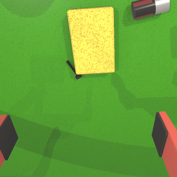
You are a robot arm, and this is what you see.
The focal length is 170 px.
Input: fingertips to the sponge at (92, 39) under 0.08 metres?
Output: No.
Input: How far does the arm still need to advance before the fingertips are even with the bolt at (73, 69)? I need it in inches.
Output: Approximately 7.6 inches.
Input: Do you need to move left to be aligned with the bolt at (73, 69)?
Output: Yes.
